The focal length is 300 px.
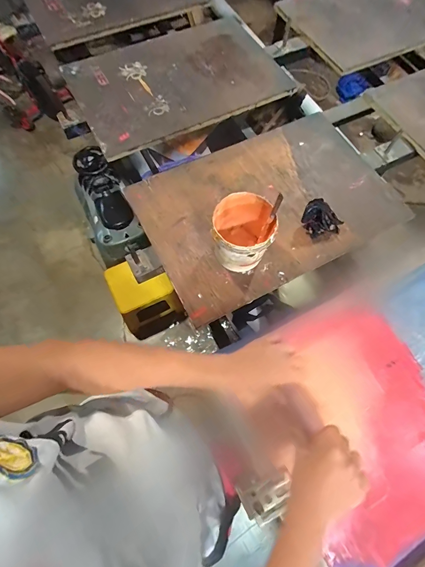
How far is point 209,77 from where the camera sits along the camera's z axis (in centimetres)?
90.1

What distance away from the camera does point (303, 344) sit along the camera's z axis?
0.598 m

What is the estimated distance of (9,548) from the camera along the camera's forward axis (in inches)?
7.12

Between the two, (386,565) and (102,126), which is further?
(102,126)

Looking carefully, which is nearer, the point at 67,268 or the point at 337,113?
the point at 337,113

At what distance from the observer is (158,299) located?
1308mm

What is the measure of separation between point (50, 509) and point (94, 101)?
98.4cm

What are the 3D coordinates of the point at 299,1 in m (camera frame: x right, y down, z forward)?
(0.330, -1.073, 1.143)

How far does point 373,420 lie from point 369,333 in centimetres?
16.4

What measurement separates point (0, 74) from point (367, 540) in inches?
110.85

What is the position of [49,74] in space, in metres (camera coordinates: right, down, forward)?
(-1.100, -1.407, 2.021)

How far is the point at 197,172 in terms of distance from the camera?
2.550 feet

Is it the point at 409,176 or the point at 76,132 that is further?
the point at 409,176

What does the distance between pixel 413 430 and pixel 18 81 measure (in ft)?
9.220

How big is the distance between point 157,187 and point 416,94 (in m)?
0.862

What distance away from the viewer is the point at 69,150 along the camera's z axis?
1.985 m

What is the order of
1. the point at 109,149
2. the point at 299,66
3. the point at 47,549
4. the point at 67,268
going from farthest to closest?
the point at 299,66, the point at 67,268, the point at 109,149, the point at 47,549

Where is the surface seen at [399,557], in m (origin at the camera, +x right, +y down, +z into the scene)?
(0.298, 0.435, 0.478)

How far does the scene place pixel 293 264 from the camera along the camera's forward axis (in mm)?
685

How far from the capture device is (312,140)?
82.7 centimetres

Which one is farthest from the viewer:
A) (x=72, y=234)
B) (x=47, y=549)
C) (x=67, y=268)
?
(x=72, y=234)

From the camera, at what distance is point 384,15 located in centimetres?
117.1

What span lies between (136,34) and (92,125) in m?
0.568
